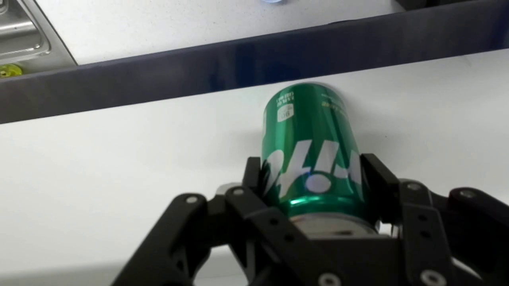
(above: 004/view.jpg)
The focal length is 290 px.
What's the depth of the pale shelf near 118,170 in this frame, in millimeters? 248 mm
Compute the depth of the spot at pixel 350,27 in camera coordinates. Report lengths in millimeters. 235 mm
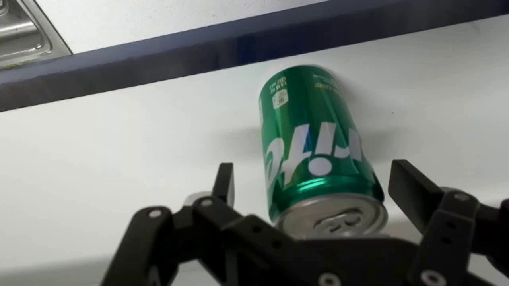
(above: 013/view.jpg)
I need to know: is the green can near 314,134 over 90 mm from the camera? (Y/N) Y
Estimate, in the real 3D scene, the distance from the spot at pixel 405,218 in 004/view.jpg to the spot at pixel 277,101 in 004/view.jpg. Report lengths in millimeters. 104 mm
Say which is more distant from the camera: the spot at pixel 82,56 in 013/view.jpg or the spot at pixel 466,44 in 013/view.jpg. the spot at pixel 82,56 in 013/view.jpg
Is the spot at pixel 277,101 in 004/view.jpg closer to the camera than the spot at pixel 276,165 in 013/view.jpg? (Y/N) N
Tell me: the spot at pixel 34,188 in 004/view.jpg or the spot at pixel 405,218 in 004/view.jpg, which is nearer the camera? the spot at pixel 405,218 in 004/view.jpg
